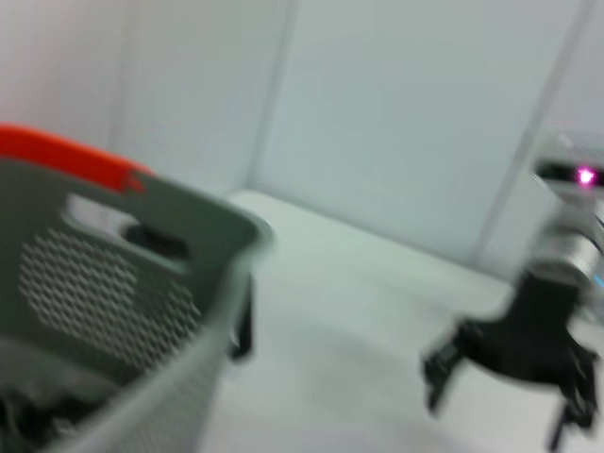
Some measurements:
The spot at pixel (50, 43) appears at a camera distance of 47.1 centimetres.
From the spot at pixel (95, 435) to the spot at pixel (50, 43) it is 35.8 centimetres.
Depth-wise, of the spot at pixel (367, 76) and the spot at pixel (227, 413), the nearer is the spot at pixel (227, 413).
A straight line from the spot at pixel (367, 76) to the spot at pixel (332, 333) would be 42.8 centimetres long.
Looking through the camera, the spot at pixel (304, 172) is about 94.3 centimetres away.
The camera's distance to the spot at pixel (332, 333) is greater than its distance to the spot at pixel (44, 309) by 12.4 centimetres.
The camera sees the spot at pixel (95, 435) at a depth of 22.6 centimetres.
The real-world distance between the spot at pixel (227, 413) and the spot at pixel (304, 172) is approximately 54.5 centimetres.
